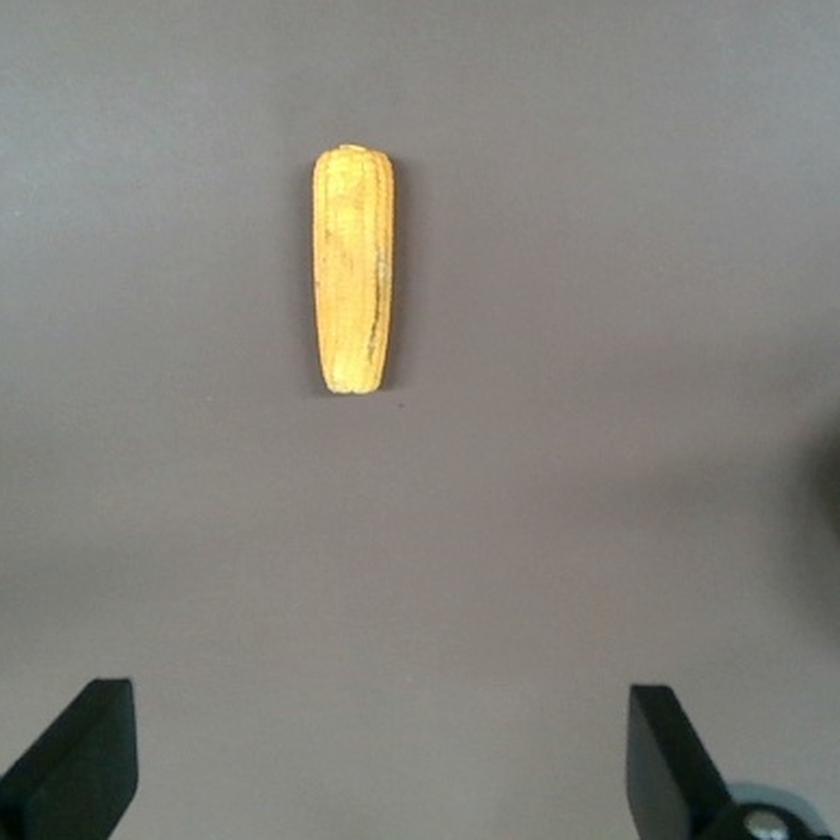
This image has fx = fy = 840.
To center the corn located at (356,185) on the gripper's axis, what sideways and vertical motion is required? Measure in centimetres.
3.9 cm to the left and 14.8 cm up.
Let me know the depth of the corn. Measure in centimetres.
50.4 cm.
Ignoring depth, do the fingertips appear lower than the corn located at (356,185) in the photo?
Yes.
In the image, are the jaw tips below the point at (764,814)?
No.
